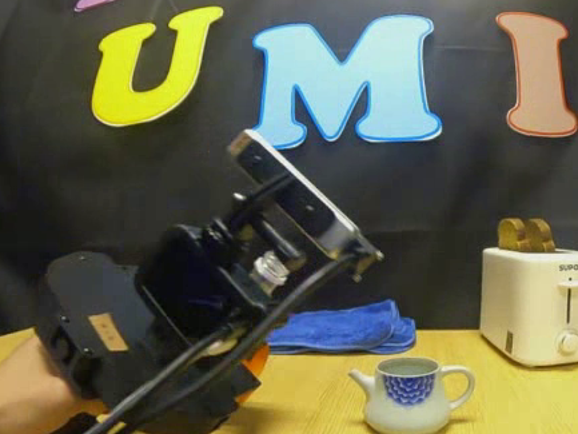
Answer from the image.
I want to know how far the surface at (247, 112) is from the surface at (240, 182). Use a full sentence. Between the surface at (247, 112) and the surface at (240, 182), the distance is 15.1 cm.
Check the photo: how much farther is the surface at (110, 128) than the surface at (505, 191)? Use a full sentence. The depth gap between the surface at (505, 191) and the farther surface at (110, 128) is 15.9 cm.
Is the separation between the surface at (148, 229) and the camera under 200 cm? Yep.
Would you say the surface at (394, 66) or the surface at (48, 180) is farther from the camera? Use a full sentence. For the surface at (394, 66) versus the surface at (48, 180), the deeper object is the surface at (48, 180).
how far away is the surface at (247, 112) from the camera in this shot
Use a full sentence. The range from the camera to the surface at (247, 112) is 79.5 cm.
